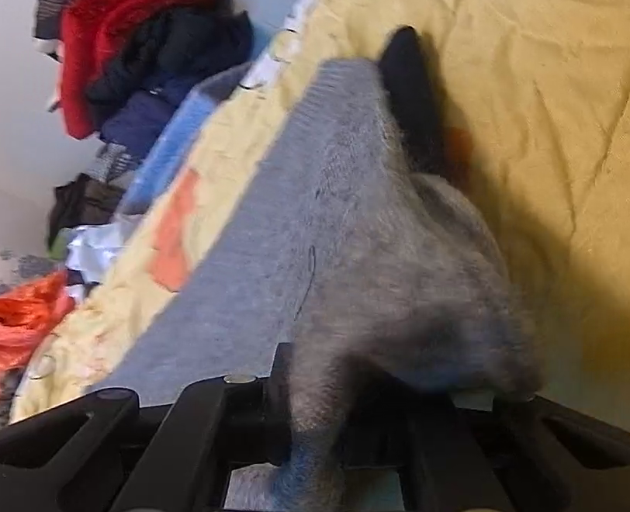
Is the spot at (x=628, y=218) farther from the camera than the spot at (x=469, y=424), or is it the other way around?
the spot at (x=628, y=218)
Estimate the camera's range to the spot at (x=556, y=108). Answer in cm.
approximately 16.6 cm
Report the point-to-point distance between the spot at (x=386, y=31) and the spot at (x=248, y=10). Answer in cm.
approximately 144.4 cm
distance camera the spot at (x=386, y=31)
Answer in cm.
approximately 30.5 cm
Can you tell how far the spot at (x=151, y=57) is from the camera (cm)?
approximately 148.2 cm
What is the Euclidean distance between the spot at (x=556, y=108) and the spot at (x=44, y=347) (cm)?
approximately 76.5 cm
